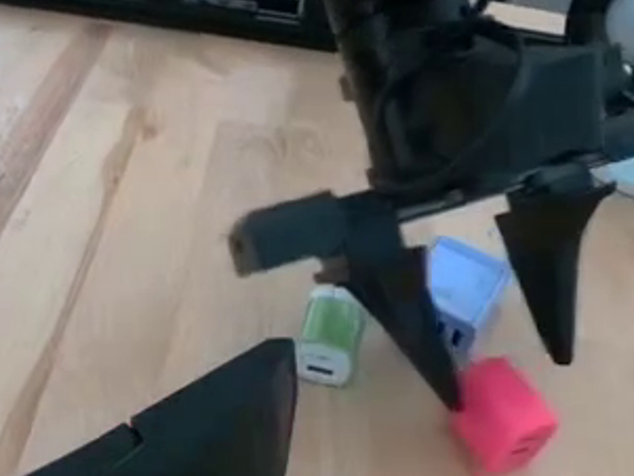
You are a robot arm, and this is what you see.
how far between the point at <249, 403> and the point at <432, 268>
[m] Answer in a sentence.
It's about 0.27m.
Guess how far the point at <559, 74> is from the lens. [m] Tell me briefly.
0.21m.
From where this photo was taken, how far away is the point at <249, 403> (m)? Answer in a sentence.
The depth is 0.08m.
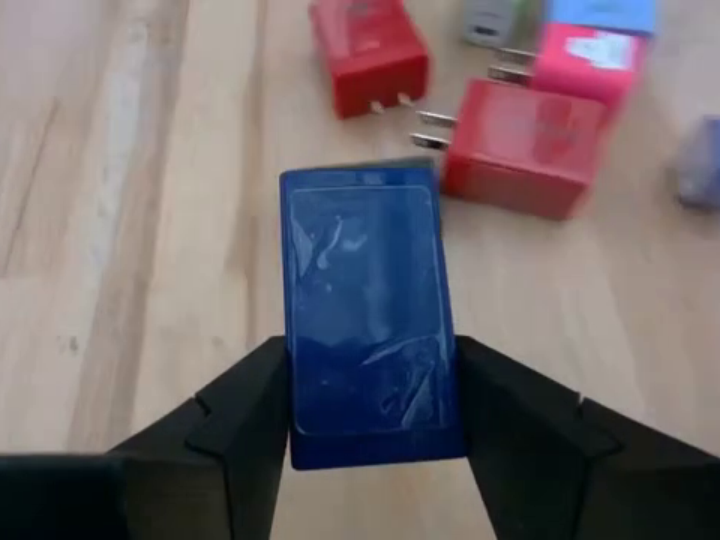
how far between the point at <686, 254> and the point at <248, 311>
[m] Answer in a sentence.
It's about 0.17m.
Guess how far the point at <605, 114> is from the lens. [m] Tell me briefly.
0.20m.
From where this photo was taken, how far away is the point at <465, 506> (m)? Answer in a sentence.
The depth is 0.16m.
